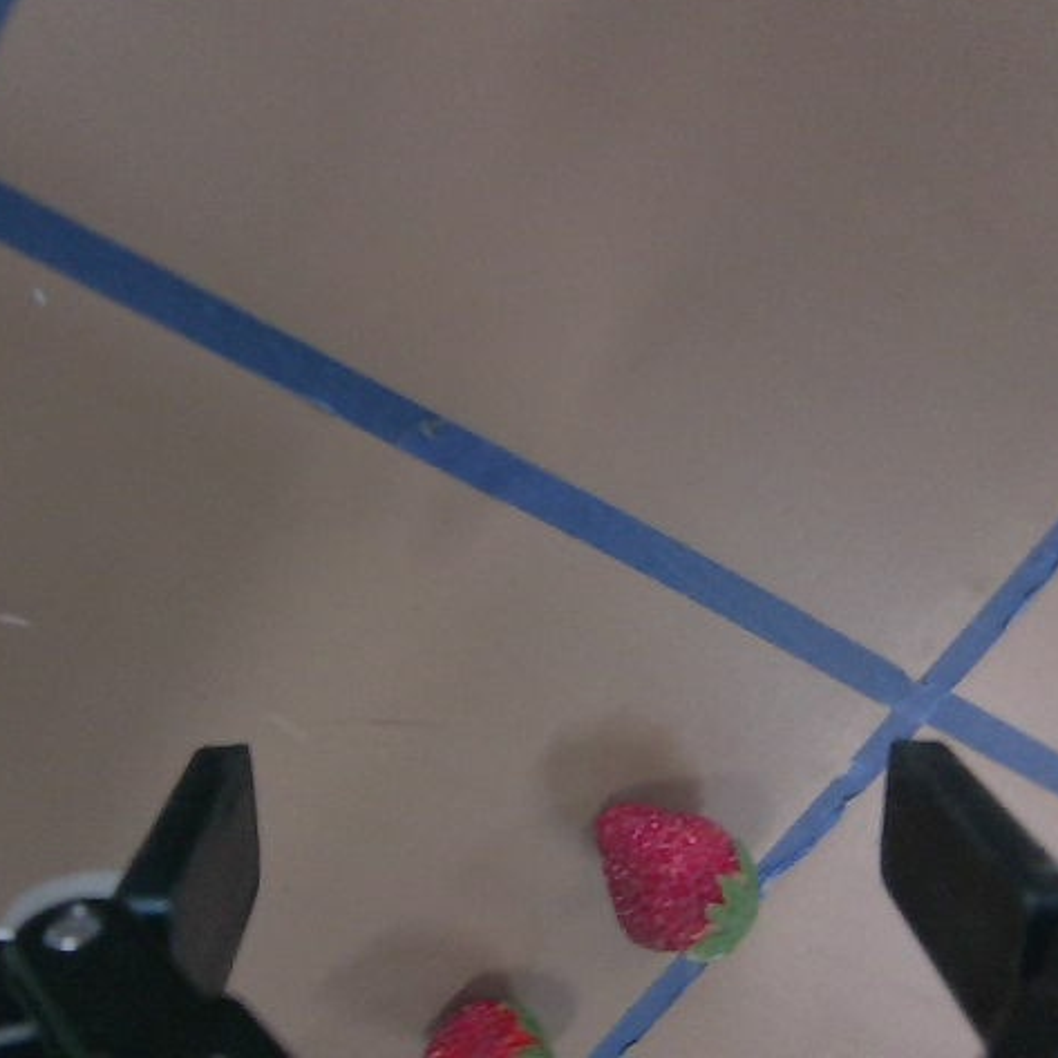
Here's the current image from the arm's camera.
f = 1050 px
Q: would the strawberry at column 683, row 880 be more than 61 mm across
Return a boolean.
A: false
